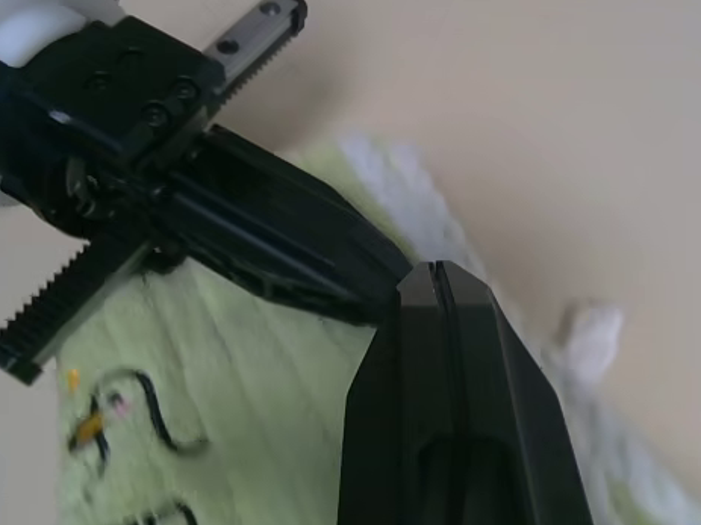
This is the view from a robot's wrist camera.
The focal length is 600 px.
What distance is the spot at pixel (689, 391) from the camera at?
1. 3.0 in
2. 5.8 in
2. 5.8 in
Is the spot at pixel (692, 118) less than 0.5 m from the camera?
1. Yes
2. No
1. Yes
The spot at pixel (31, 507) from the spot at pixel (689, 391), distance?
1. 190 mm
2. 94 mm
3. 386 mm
1. 190 mm
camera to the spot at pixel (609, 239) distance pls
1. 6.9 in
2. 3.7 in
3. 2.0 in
1. 6.9 in
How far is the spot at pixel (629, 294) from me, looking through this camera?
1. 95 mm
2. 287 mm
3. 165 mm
3. 165 mm
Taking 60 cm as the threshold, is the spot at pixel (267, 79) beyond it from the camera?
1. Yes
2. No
2. No
